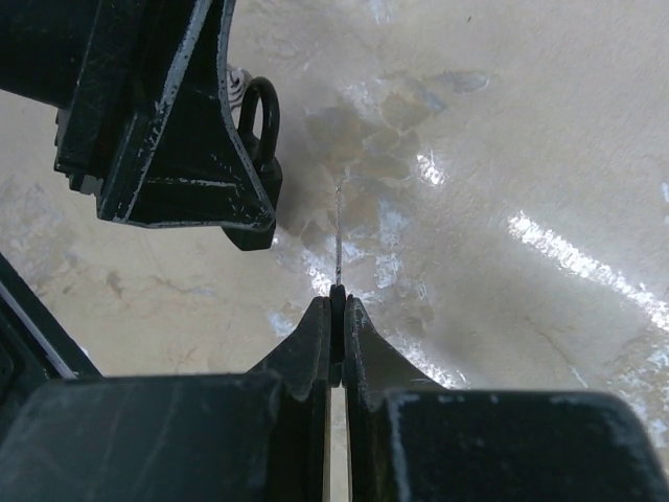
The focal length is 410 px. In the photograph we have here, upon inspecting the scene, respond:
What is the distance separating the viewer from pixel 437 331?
235 millimetres

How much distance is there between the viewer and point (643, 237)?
199 mm

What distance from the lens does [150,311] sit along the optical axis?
321 millimetres

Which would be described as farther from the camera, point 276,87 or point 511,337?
point 276,87

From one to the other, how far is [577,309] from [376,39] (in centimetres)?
19.7

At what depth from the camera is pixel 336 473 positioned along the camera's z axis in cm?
25.5

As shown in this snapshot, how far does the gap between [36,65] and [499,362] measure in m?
0.240

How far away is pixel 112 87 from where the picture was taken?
143 mm

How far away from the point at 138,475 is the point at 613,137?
244 mm

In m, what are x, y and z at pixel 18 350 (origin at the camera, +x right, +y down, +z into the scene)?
(-0.300, 0.086, 0.375)

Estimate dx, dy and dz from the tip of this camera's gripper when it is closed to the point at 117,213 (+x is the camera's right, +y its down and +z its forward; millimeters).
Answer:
(-87, -35, 11)

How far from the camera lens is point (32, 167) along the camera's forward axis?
0.387 meters

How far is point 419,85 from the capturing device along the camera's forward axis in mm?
245

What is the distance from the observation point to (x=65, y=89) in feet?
0.483

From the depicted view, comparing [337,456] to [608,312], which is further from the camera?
[337,456]

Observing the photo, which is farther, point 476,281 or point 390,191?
point 390,191

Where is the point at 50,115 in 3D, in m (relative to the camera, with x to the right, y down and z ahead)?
(-0.273, -0.133, 0.380)

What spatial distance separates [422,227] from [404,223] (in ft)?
0.038

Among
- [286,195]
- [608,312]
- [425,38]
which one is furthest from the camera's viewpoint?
[286,195]

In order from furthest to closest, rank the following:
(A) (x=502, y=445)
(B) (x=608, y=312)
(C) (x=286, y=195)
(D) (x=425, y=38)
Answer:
(C) (x=286, y=195) → (D) (x=425, y=38) → (B) (x=608, y=312) → (A) (x=502, y=445)

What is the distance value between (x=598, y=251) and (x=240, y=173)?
181 millimetres

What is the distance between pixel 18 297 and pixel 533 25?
48.1 centimetres

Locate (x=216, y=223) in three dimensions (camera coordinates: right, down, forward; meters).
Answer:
(-0.062, -0.017, 0.202)

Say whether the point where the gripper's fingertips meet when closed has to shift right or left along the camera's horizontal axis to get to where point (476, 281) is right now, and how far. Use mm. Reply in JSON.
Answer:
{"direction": "right", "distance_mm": 75}

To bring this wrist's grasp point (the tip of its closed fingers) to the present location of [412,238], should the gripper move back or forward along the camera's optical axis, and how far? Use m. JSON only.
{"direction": "forward", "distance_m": 0.094}

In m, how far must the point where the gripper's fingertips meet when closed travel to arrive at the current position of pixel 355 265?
0.108

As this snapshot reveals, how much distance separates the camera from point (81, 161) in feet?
0.500
